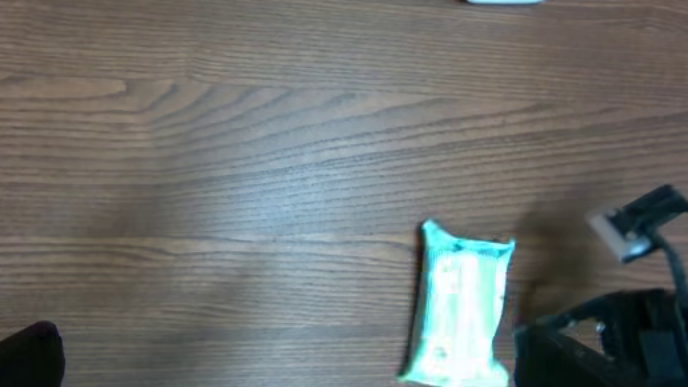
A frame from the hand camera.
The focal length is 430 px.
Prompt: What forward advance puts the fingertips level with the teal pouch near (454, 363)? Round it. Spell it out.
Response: Eighteen centimetres.

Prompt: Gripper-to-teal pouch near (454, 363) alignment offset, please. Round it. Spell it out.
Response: Fourteen centimetres to the right and twenty centimetres down.

